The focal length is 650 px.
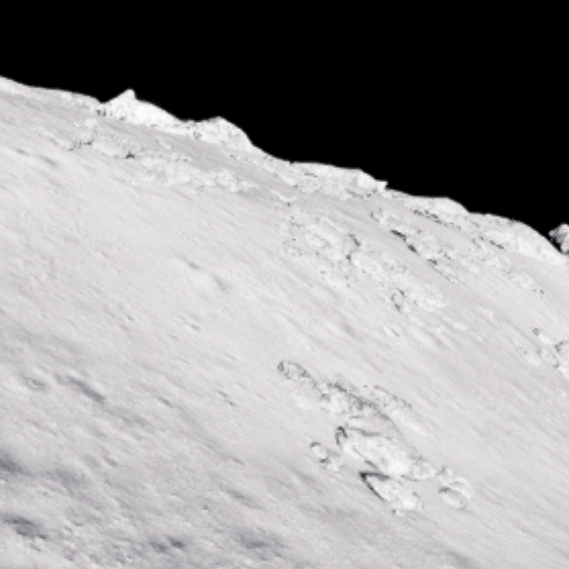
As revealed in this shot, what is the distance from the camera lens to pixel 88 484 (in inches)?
436

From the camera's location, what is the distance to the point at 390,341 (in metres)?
23.6

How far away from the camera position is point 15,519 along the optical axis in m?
9.72

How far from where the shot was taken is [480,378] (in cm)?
2449

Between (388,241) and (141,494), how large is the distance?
2561 centimetres

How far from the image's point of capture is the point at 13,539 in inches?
369

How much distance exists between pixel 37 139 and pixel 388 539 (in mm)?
20781

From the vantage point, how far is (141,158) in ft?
98.1

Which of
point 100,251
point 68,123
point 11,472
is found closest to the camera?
point 11,472

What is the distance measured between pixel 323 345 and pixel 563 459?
8566 millimetres

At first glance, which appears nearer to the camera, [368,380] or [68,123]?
[368,380]

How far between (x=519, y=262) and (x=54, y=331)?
45936mm

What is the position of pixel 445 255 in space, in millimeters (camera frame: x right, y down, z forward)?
(9726, -1943, 39240)

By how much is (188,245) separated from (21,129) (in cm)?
1003

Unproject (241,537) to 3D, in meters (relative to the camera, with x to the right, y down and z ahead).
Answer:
(-0.66, 3.93, 11.65)

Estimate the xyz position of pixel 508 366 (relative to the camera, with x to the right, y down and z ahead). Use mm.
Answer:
(9019, 3025, 26929)

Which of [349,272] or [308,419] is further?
[349,272]

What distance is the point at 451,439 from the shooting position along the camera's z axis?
19.4m

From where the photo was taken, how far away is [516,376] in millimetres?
26352

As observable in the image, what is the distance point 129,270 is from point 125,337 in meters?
3.75

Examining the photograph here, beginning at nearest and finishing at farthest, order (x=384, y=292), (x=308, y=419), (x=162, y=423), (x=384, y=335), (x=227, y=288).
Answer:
1. (x=162, y=423)
2. (x=308, y=419)
3. (x=227, y=288)
4. (x=384, y=335)
5. (x=384, y=292)

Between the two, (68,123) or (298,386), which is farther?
(68,123)

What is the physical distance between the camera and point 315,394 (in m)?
17.5
